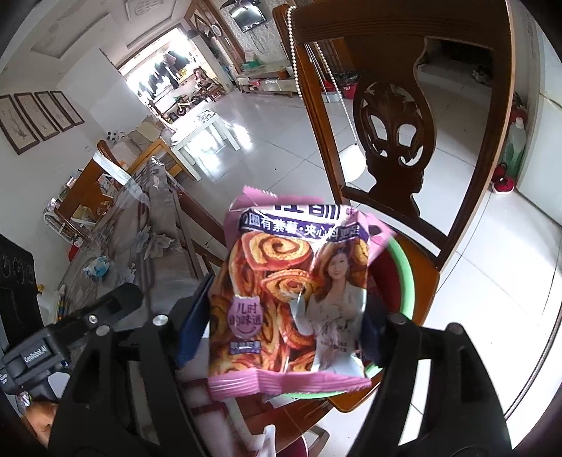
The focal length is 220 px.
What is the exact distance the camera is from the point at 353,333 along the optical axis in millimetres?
80

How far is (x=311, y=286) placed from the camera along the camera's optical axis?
9.3 centimetres

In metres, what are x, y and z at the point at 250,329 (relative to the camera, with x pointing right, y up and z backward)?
(-0.012, -0.046, -0.084)

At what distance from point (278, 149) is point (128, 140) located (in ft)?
8.32

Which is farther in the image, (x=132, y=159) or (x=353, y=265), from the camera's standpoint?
(x=132, y=159)

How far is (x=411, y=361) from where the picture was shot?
4.8 cm

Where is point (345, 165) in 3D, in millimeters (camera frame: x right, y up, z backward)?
(172, 144, -535)

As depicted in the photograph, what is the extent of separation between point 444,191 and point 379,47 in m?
0.99

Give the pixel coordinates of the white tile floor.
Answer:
(492, 281)

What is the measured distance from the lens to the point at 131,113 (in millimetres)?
2648

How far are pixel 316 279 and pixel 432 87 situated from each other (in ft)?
7.74

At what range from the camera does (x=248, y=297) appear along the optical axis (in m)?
0.09

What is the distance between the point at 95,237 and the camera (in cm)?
55.1

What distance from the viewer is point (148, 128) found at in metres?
2.68

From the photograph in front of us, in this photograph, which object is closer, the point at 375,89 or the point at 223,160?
the point at 375,89

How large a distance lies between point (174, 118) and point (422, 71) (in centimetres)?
492.6

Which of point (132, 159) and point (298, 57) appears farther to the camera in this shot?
point (132, 159)

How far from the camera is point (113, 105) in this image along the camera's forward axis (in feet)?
7.74
